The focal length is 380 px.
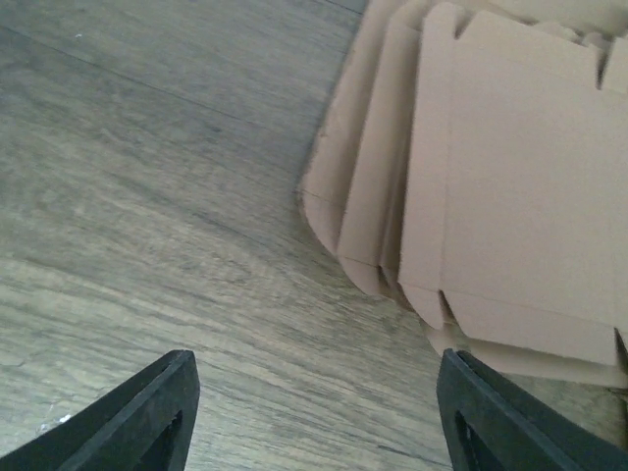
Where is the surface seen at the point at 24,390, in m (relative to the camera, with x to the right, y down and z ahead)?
(-0.161, 0.086, 0.211)

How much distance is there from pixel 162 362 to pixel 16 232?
20.6 centimetres

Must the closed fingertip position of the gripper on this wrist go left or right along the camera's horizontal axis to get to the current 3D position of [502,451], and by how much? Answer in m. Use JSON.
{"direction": "right", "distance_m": 0.033}

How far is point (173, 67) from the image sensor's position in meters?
0.27

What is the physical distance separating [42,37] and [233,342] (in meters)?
0.24

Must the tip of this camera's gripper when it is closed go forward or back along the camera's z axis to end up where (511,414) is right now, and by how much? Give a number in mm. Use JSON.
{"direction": "back", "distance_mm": 31}

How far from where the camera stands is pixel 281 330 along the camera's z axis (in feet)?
0.83

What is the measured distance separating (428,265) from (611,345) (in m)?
0.13

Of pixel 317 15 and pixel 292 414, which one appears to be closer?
pixel 292 414

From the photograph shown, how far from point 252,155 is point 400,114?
4.30 inches

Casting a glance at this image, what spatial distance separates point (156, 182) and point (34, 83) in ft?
0.33

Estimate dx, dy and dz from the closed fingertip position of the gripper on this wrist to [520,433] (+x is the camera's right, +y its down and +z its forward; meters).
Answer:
(0.032, -0.002, -0.033)

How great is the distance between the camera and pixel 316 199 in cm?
26.2

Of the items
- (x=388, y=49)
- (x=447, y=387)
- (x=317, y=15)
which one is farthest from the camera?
(x=317, y=15)

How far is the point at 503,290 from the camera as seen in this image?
0.776ft

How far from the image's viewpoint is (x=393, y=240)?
238 millimetres

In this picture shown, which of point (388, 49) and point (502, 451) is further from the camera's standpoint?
point (388, 49)

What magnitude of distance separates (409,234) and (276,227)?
0.302 feet

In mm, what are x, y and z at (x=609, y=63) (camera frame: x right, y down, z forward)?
(240, -139, 305)

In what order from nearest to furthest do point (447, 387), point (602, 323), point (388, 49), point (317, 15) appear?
point (447, 387) → point (602, 323) → point (388, 49) → point (317, 15)

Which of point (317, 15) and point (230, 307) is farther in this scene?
point (317, 15)

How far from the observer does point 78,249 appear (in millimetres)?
234

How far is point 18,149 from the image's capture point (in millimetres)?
238

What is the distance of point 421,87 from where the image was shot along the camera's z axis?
26.0cm

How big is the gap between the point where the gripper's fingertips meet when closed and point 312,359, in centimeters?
16.5

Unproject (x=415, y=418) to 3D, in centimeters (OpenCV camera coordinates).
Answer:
(7.1, 12.6, 26.1)

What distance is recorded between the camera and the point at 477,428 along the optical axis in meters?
0.08
